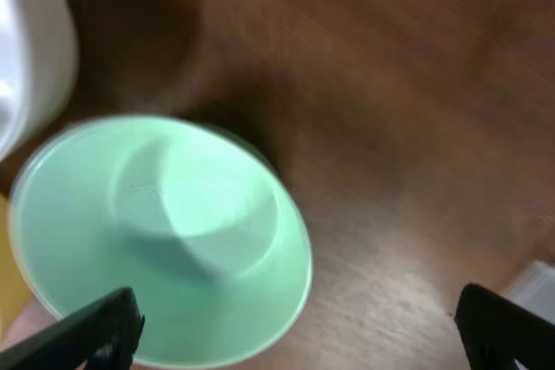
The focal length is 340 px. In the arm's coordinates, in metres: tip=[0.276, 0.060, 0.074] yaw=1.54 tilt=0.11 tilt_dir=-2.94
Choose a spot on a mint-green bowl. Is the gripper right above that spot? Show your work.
Mint-green bowl: pixel (155, 211)
Where the gripper would land: (304, 195)
Gap right in the image ~ -0.078 m
Gap up in the image ~ -0.010 m
Image right, in the arm's axes = (cos(yaw), sin(yaw)) = (cos(1.54), sin(1.54)) = (0.031, 1.000)
Image up, in the arm's axes = (-sin(yaw), cos(yaw)) = (-1.000, 0.031)
Move = gap right * image right + gap up * image up = -0.078 * (0.031, 1.000) + (-0.010) * (-1.000, 0.031) = (0.008, -0.078) m
Goal = tip + move = (0.276, 0.060) + (0.008, -0.078) = (0.284, -0.018) m
Distance to move = sqrt(0.008**2 + (-0.078)**2) = 0.078 m
Lined up (within 0.02 m)? 0.078 >= 0.02, so no
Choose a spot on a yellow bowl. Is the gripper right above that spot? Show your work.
Yellow bowl: pixel (0, 289)
Where the gripper would land: (304, 195)
Gap right in the image ~ -0.139 m
Gap up in the image ~ -0.035 m
Image right, in the arm's axes = (cos(yaw), sin(yaw)) = (cos(1.54), sin(1.54)) = (0.031, 1.000)
Image up, in the arm's axes = (-sin(yaw), cos(yaw)) = (-1.000, 0.031)
Move = gap right * image right + gap up * image up = -0.139 * (0.031, 1.000) + (-0.035) * (-1.000, 0.031) = (0.031, -0.140) m
Goal = tip + move = (0.276, 0.060) + (0.031, -0.140) = (0.307, -0.080) m
Distance to move = sqrt(0.031**2 + (-0.140)**2) = 0.143 m
Lined up (within 0.02 m)? 0.143 >= 0.02, so no
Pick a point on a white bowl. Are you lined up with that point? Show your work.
White bowl: pixel (24, 34)
Where the gripper would land: (304, 195)
Gap right in the image ~ -0.089 m
Gap up in the image ~ 0.072 m
Image right, in the arm's axes = (cos(yaw), sin(yaw)) = (cos(1.54), sin(1.54)) = (0.031, 1.000)
Image up, in the arm's axes = (-sin(yaw), cos(yaw)) = (-1.000, 0.031)
Move = gap right * image right + gap up * image up = -0.089 * (0.031, 1.000) + 0.072 * (-1.000, 0.031) = (-0.075, -0.087) m
Goal = tip + move = (0.276, 0.060) + (-0.075, -0.087) = (0.201, -0.027) m
Distance to move = sqrt((-0.075)**2 + (-0.087)**2) = 0.115 m
Lined up (within 0.02 m)? 0.115 >= 0.02, so no
